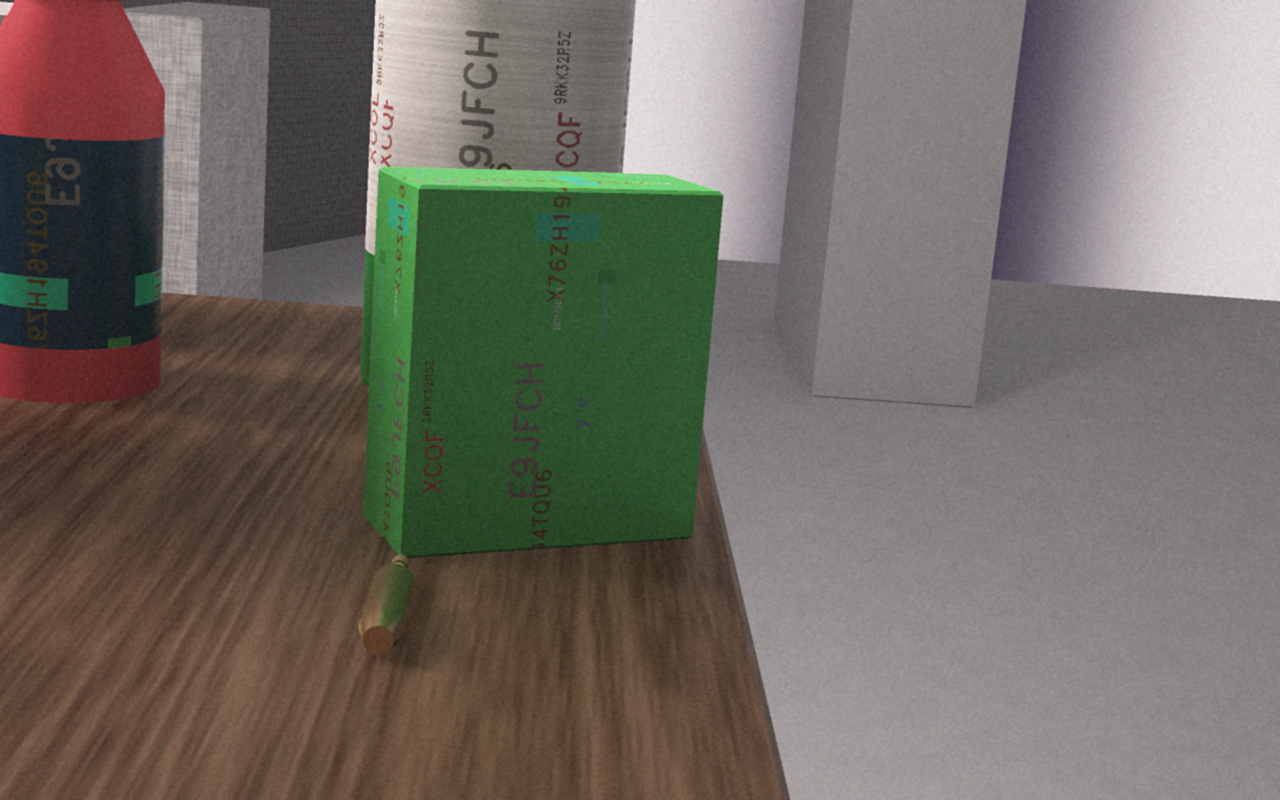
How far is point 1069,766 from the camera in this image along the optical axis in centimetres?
182.6

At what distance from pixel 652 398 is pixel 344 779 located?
0.467 ft

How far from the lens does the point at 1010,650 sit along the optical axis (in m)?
2.13

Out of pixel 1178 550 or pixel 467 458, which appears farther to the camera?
pixel 1178 550

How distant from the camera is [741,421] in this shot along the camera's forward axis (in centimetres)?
312.2

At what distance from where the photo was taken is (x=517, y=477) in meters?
0.39

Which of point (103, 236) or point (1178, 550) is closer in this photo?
point (103, 236)

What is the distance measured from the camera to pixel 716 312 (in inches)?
161.42

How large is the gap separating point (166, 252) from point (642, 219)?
2.87m

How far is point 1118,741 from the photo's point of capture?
189.7 cm

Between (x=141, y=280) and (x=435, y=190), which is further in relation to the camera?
(x=141, y=280)

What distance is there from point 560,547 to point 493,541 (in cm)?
1.7

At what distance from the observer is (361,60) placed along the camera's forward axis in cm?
464.6

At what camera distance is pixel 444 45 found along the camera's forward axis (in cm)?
49.4

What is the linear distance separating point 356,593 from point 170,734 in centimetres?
7.5

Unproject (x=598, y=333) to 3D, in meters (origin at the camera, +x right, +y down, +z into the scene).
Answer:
(-0.009, -0.015, 0.392)

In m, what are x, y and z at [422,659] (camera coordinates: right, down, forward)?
(-0.041, 0.048, 0.333)
